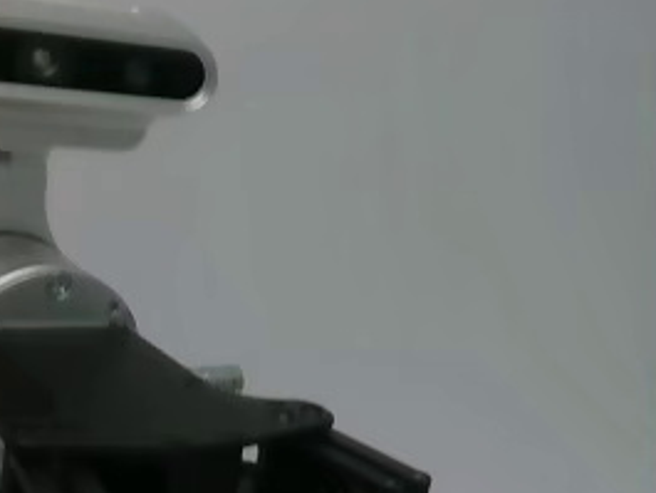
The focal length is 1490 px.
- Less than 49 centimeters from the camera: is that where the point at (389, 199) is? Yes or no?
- No
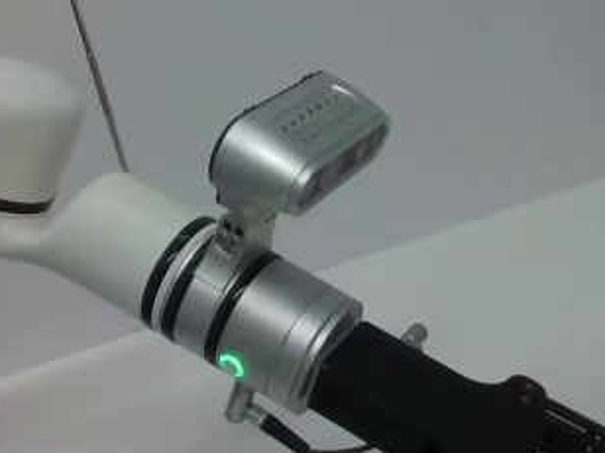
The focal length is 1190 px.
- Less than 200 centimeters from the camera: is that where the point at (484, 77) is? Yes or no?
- Yes
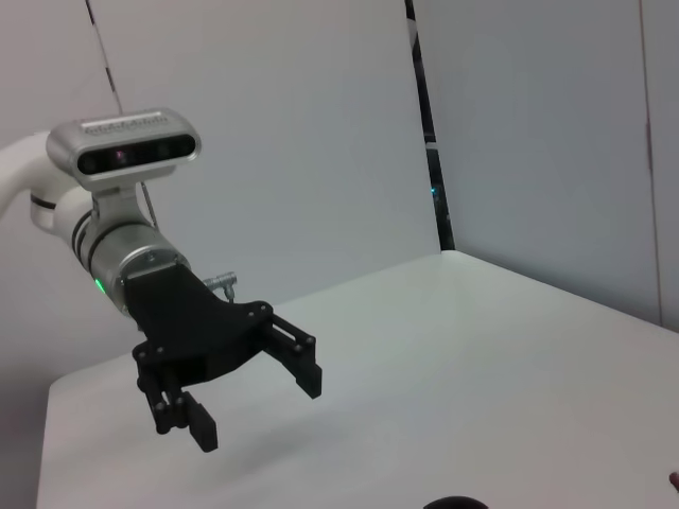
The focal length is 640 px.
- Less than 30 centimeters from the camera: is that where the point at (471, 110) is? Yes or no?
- No
